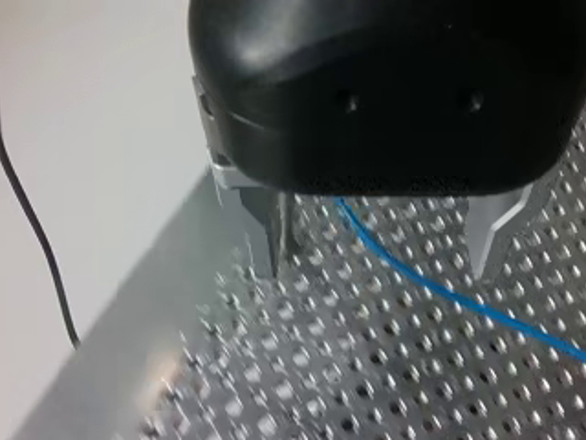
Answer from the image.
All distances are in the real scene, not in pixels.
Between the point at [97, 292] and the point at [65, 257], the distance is 3.3 centimeters.
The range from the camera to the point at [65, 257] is 34.8 centimeters.
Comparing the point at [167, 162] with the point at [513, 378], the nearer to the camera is the point at [513, 378].
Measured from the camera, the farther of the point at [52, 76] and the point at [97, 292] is the point at [52, 76].
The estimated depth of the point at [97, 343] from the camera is 31.8 centimeters.
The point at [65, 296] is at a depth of 33.6 centimeters.
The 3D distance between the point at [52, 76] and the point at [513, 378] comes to 37.1 centimeters.
